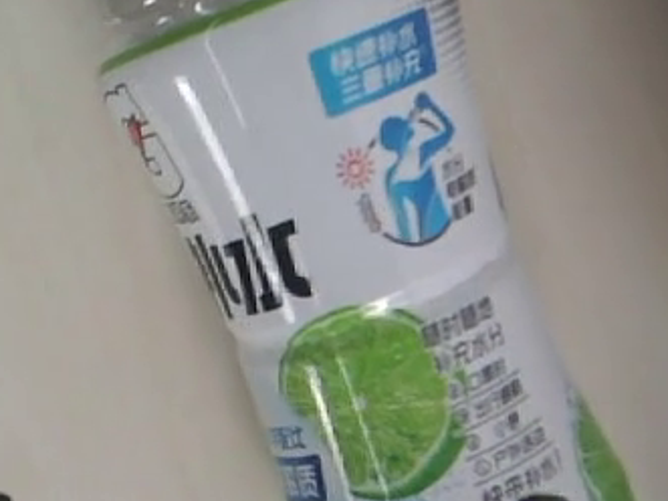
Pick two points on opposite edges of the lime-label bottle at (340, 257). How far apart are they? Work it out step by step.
Physical size ≈ 5.6 cm
Edges: (214, 300), (500, 204)
Size in pixels = √((500 − 214)² + (300 − 204)²) = 302 px
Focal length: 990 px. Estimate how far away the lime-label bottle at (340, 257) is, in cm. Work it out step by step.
Depth = focal length × physical size ÷ size in pixels = 990 × 5.6 ÷ 302 = 18.4 cm
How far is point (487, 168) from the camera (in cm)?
18.3
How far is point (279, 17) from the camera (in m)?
0.16
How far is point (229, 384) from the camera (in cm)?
23.6
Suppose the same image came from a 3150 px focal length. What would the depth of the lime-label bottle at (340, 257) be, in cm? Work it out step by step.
Depth = focal length × physical size ÷ size in pixels = 3150 × 5.6 ÷ 302 = 58.4 cm
